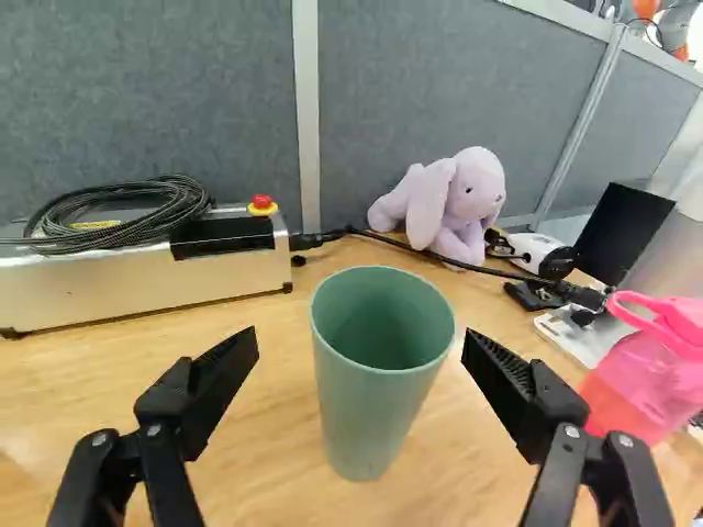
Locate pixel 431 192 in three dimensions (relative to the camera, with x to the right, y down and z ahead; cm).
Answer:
(11.7, -13.8, 44.4)

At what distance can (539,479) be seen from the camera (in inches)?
3.46

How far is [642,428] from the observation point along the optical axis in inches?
7.80

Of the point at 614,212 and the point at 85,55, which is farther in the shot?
the point at 614,212

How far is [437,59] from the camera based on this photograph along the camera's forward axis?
51.7cm

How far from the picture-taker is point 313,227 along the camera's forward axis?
1.960 ft

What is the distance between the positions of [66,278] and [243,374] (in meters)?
0.284

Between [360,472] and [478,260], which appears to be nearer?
[360,472]

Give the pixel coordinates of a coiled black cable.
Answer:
[122,221]

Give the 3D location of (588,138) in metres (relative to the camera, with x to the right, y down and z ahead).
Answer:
(0.740, -0.443, 0.850)

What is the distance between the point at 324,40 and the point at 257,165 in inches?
9.02

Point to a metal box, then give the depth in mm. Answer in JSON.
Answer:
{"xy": [111, 283], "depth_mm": 302}

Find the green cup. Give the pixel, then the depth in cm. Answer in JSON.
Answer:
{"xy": [374, 417], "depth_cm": 14.3}

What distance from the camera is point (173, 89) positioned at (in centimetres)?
37.9

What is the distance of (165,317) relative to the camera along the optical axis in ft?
1.139

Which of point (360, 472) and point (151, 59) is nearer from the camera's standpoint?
point (360, 472)

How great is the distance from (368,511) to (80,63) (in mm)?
600

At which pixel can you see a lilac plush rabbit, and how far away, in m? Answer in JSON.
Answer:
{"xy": [457, 202], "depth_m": 0.445}

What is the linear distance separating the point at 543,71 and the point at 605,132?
1.448 feet

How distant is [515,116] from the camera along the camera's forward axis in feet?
2.227

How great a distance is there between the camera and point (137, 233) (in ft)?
0.935
